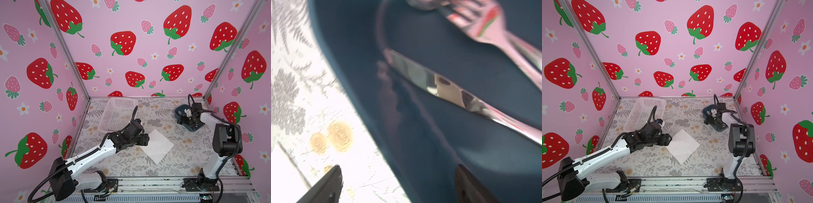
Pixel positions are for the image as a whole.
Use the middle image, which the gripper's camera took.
How far would the fingers have to move in a straight line to touch the fork located at (499, 41)? Use cm.
Approx. 11.8 cm

how far left right up down to get on the knife located at (457, 95)
Use cm.
Right 5.2 cm, up 3.6 cm

In gripper-forward terms, how far away is the knife located at (457, 95) from the tips? Use cm.
Approx. 4.1 cm

